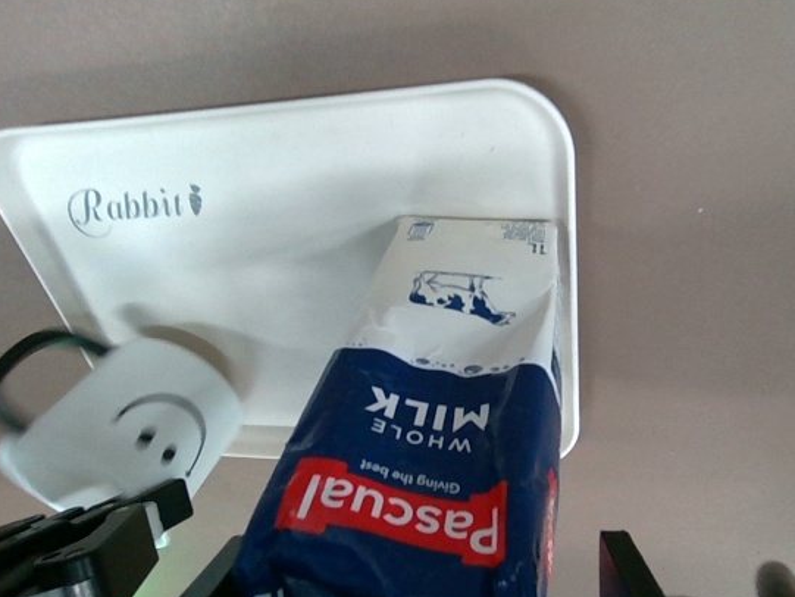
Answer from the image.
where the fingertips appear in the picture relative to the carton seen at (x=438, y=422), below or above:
below
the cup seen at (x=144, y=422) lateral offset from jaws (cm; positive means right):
-16.2
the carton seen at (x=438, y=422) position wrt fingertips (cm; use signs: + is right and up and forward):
[0.2, 3.5, 0.1]
